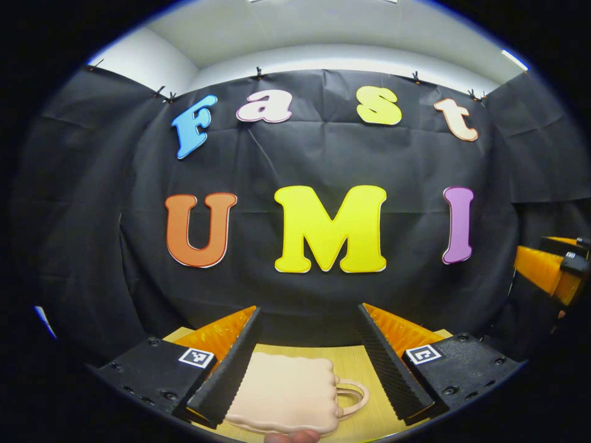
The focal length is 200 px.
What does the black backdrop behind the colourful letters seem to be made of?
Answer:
It seems to be made of fabric.
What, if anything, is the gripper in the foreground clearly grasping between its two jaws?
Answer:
nothing, the jaws are open
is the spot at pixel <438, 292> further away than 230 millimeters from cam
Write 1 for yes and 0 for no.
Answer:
1
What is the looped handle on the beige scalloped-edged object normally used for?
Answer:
holding or carrying it
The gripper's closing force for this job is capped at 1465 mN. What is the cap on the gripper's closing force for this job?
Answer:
1465 mN
